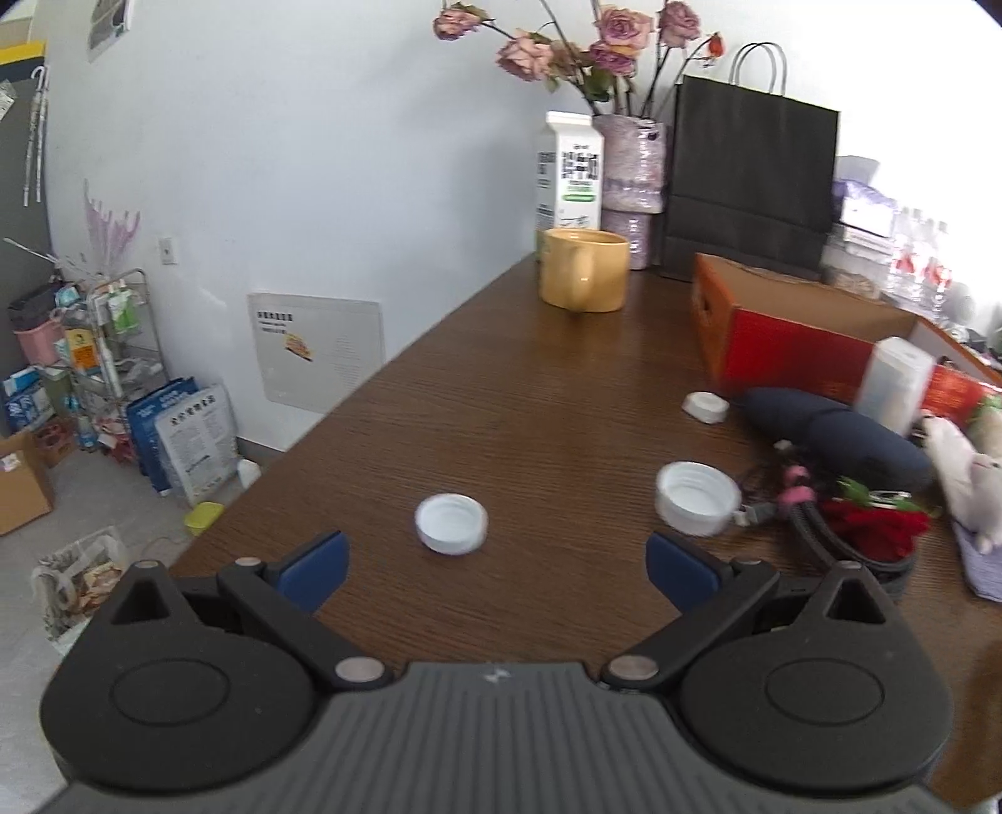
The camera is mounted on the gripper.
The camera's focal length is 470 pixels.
**Question:** How far is the small cap near <450, 524> from where the picture was taken? In mm, please.
**Answer:** Depth: 198 millimeters.

**Question:** Looking at the small cap near <450, 524>, how wide is it? In mm, please.
**Answer:** Roughly 31 millimeters.

**Question:** Can you tell how far the milk carton is from the camera? In mm, please.
**Answer:** Estimated at 558 millimeters.

